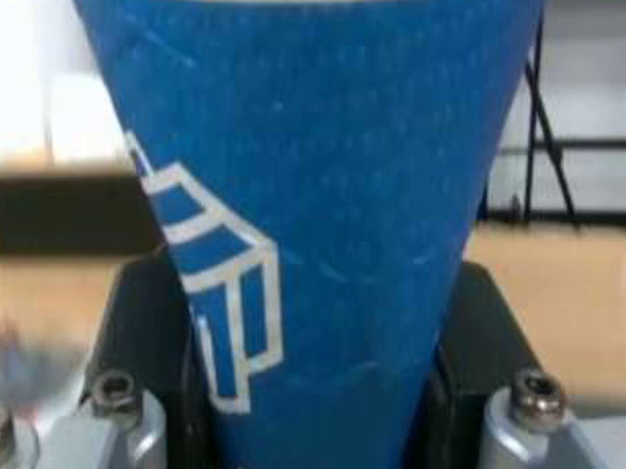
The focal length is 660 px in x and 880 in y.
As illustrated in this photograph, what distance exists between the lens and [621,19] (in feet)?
8.362

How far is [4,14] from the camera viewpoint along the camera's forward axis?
68.9 centimetres

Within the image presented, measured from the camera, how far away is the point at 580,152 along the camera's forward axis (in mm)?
2711

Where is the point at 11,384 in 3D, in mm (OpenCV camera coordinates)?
(-224, 84, 467)

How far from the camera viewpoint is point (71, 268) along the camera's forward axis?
0.670 m

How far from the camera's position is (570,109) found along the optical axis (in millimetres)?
2684

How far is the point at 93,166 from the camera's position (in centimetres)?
65.8

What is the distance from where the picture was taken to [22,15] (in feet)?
2.326

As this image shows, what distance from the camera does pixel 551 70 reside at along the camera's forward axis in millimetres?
2653

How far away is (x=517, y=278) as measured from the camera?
65.7 cm
